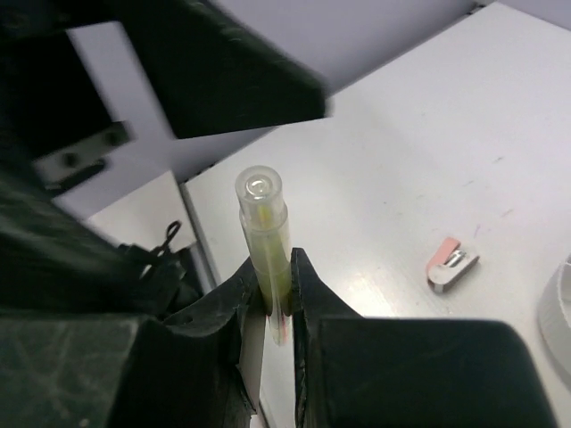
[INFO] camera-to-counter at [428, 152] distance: 53.3 cm.
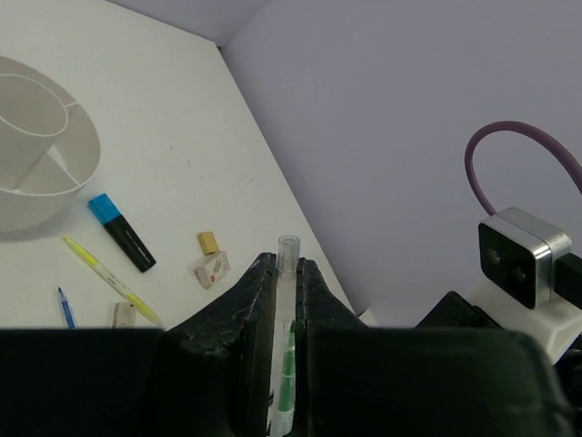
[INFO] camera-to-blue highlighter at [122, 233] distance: 47.2 cm.
